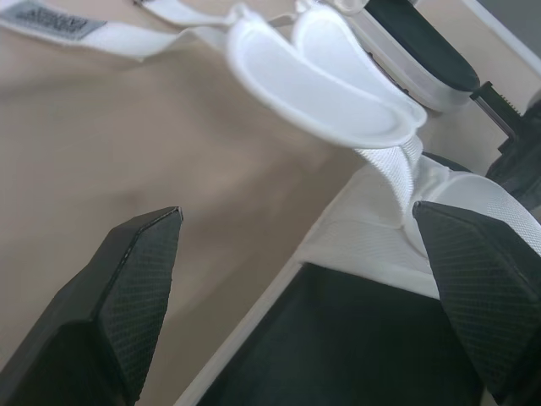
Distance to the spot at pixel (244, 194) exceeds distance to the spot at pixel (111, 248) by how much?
3.7 inches
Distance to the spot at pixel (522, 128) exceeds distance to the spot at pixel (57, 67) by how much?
2.6 inches
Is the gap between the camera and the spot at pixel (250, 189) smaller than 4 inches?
nope
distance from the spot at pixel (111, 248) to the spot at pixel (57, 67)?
5.2 inches
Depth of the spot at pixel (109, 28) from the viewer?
6.4 inches
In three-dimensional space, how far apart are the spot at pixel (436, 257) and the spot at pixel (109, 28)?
7.0 inches
